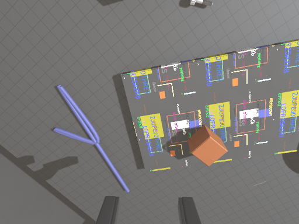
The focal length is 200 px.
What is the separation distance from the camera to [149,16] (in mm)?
187

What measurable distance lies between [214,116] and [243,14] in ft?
0.335

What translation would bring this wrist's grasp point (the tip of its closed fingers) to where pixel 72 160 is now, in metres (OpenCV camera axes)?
(-0.100, 0.000, 0.118)

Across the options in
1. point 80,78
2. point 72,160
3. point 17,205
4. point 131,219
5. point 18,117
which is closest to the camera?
point 80,78

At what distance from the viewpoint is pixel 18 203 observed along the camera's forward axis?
445 millimetres

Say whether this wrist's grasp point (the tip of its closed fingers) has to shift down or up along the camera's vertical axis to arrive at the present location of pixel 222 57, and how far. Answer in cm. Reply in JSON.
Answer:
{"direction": "up", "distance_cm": 11.7}

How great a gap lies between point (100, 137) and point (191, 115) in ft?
0.368

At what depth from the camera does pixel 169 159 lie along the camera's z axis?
0.240 metres

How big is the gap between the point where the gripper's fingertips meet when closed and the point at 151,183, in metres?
0.134

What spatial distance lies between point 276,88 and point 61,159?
265 millimetres

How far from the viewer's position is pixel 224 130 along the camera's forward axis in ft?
0.730

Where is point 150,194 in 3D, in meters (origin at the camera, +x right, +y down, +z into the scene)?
(0.001, 0.116, 0.277)

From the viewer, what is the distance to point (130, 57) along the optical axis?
20.3cm

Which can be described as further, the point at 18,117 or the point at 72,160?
the point at 72,160

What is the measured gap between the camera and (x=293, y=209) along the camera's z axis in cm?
28.1

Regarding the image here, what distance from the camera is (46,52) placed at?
0.204 meters

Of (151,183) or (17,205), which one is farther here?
(17,205)

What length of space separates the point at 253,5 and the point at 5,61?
0.252 m

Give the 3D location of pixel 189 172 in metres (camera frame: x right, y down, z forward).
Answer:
(0.052, 0.079, 0.260)

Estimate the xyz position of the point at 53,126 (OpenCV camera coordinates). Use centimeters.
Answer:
(-11.5, 1.8, 23.8)

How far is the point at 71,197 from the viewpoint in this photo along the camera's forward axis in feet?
0.932

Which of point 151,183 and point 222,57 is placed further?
point 151,183

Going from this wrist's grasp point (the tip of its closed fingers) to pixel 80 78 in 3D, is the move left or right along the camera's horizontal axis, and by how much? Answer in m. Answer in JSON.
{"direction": "left", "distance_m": 0.074}

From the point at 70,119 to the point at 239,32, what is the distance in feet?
0.666

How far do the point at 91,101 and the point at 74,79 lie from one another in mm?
29

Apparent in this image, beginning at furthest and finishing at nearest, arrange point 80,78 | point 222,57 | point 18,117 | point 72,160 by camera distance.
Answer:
1. point 72,160
2. point 18,117
3. point 80,78
4. point 222,57

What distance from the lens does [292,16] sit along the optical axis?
18.4 cm
